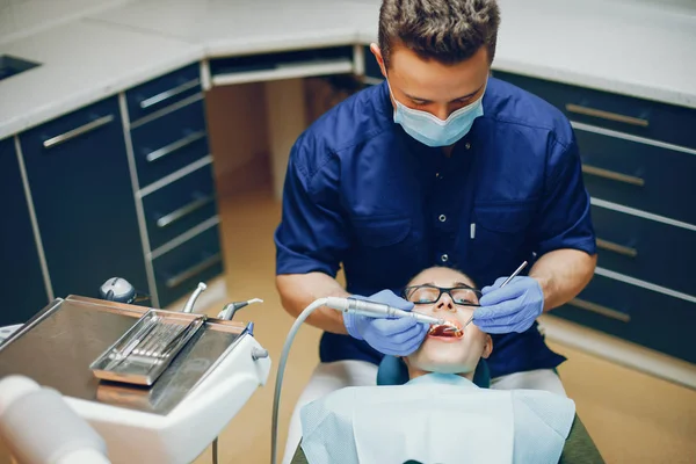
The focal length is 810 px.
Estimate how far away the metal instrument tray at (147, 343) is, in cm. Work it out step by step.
Edges: (90, 368), (205, 317)
Real size ≈ 16.9 cm
Apparent size = √((205 − 90)² + (368 − 317)²) = 126 px
Depth = focal length × real size / apparent size = 810 × 16.9 / 126 = 108.6 cm
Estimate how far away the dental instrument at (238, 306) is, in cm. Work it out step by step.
Edges: (218, 319), (256, 297)
Real size ≈ 6.7 cm
Apparent size = √((256 − 218)² + (319 − 297)²) = 44 px
Depth = focal length × real size / apparent size = 810 × 6.7 / 44 = 123.3 cm
